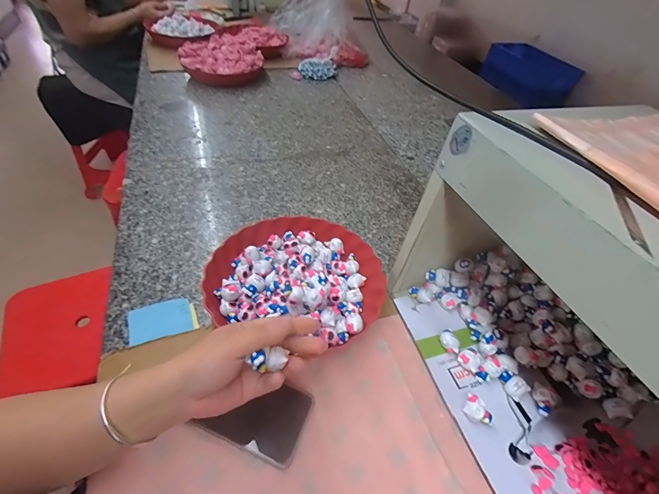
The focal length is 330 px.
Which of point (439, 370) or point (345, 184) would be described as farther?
point (345, 184)

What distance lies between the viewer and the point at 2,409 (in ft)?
0.869

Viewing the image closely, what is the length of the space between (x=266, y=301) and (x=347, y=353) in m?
0.125

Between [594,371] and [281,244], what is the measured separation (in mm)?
460

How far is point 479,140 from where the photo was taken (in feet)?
0.938

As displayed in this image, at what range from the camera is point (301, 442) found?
1.158 feet

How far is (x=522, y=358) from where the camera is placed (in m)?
0.415

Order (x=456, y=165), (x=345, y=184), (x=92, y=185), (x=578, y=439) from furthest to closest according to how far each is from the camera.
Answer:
(x=92, y=185) > (x=345, y=184) > (x=578, y=439) > (x=456, y=165)

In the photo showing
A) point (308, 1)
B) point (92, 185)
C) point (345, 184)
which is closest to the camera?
point (345, 184)

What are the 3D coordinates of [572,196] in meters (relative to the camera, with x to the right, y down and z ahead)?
(0.174, -0.036, 0.233)

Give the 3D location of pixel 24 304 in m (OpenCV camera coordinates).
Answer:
(-0.659, 0.125, 0.703)

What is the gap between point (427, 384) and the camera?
0.401 meters

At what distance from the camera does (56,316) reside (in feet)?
2.435

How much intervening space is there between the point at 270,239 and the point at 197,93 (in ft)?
2.082

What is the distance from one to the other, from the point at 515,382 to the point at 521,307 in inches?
4.08

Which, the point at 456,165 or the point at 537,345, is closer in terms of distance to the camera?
the point at 456,165

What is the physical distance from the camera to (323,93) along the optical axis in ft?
3.225

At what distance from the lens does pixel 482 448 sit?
35.7cm

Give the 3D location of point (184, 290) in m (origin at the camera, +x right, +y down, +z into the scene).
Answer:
(-0.211, 0.064, 0.474)

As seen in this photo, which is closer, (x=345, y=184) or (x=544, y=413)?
(x=544, y=413)

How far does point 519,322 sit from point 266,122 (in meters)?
0.707

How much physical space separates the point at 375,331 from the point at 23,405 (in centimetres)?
36.3

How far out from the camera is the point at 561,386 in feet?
1.378
